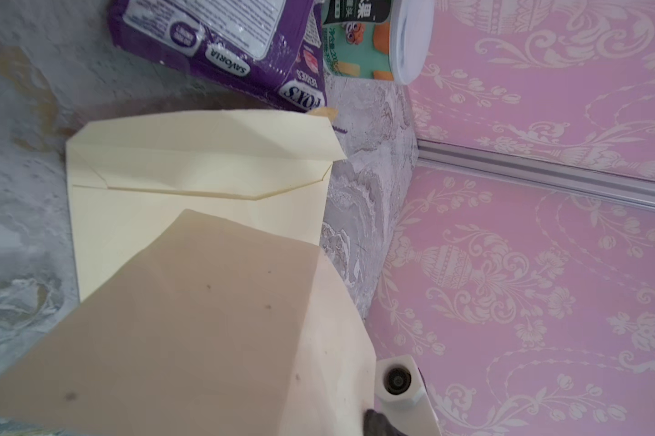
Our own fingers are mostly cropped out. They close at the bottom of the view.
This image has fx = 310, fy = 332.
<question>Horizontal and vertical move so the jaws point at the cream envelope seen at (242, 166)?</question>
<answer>Left 5.9 centimeters and up 4.6 centimeters.</answer>
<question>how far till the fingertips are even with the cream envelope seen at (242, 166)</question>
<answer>Approximately 14.4 centimeters.</answer>
